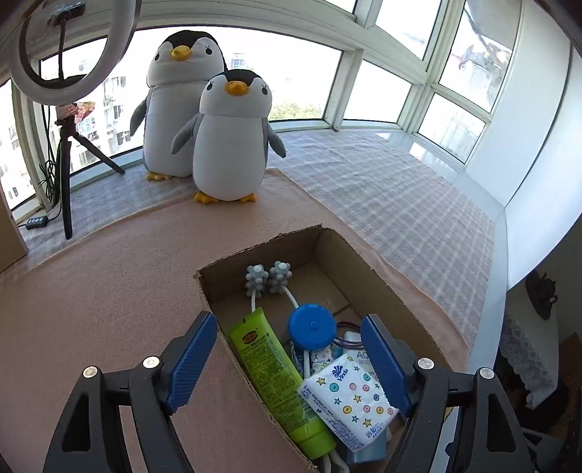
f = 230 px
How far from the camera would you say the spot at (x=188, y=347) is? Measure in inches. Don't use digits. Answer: three inches
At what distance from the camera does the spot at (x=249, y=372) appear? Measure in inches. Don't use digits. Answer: seven inches
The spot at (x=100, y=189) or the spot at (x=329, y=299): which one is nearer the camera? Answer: the spot at (x=329, y=299)
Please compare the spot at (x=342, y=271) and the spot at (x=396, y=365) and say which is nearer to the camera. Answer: the spot at (x=396, y=365)
